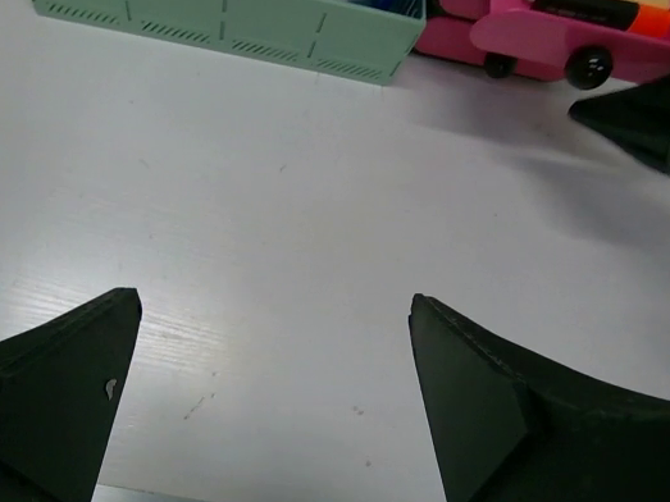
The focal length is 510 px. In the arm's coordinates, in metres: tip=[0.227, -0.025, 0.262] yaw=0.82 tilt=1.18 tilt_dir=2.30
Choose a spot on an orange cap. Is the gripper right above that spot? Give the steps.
Orange cap: at (655, 21)
Spot straight below the gripper: (217, 361)
Gap right in the image: about 0.298 m
Gap up in the image: about 0.238 m
Image right, in the arm's axes = (cos(yaw), sin(yaw)) = (cos(0.82), sin(0.82)) = (0.682, 0.731)
Image up, in the arm's axes = (-sin(yaw), cos(yaw)) = (-0.731, 0.682)
Move = gap right * image right + gap up * image up = 0.298 * (0.682, 0.731) + 0.238 * (-0.731, 0.682) = (0.029, 0.380) m
Target = tip + move = (0.227, -0.025) + (0.029, 0.380) = (0.256, 0.355) m
Distance to move = sqrt(0.029^2 + 0.380^2) = 0.381 m
Lined up (within 0.02 m)? 0.381 >= 0.02, so no
